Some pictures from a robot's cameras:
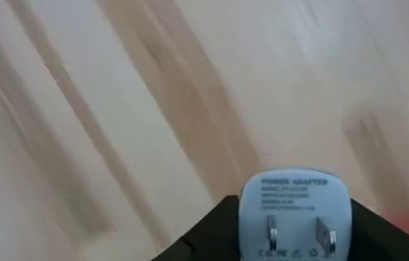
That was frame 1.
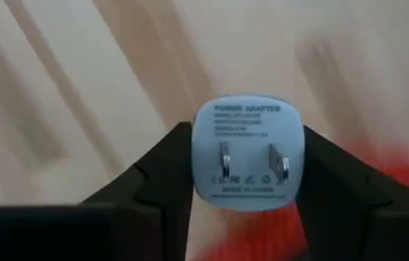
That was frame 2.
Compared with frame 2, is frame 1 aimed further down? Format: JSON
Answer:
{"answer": "no"}
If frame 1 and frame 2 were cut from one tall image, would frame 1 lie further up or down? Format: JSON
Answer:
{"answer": "up"}
